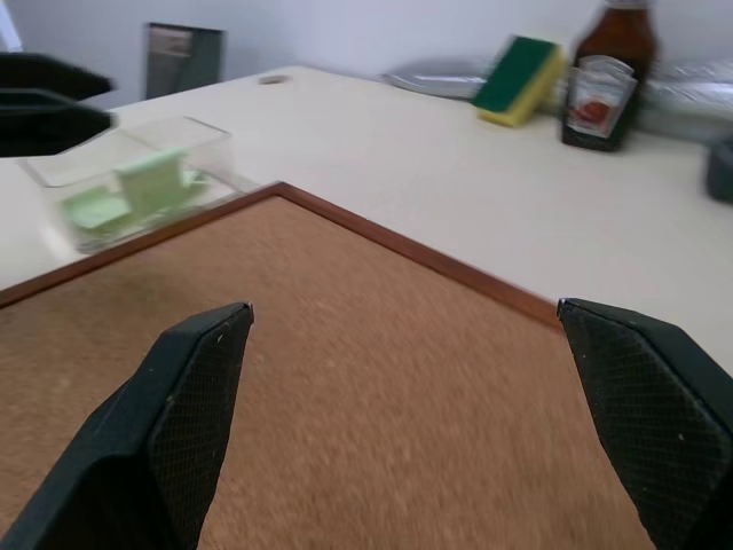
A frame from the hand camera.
Q: distance between the point at <633, 398> and the point at <296, 207>? (in cm) Tell me briefly.
=> Around 32.0 cm.
Work out how far the pale green note at <127, 189> is from the camera's viewpoint. (in cm) Answer in a sentence.
=> I'd say 35.8 cm.
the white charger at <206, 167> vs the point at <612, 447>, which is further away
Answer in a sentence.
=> I don't see the white charger anywhere in the frame.
Which has the larger depth value, the point at <196, 359> or the point at <299, 513>? Answer in a sentence.
=> The more distant is the point at <299, 513>.
